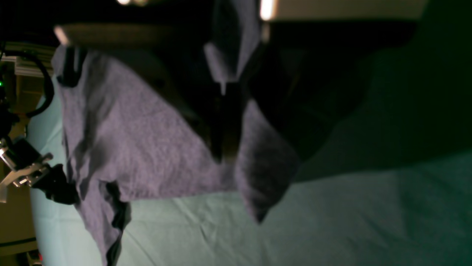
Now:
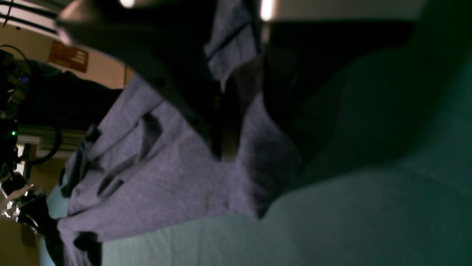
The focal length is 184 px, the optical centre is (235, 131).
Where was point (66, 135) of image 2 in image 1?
[40, 51]
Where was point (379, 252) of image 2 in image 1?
out of view
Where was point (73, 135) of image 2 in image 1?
[48, 51]
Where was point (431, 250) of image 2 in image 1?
out of view
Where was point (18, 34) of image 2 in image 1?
out of view
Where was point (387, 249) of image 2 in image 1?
out of view
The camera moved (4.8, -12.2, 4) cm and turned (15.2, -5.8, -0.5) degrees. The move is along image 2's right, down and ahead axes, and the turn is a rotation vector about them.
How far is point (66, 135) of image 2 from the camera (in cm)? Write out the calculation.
In image 1: (40, 51)
Lens distortion: too large to triangulate
Estimated depth ≈ 88.1 cm
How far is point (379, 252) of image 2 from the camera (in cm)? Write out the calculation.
In image 1: out of view, so can't triangulate
Estimated depth ≈ 8.3 cm
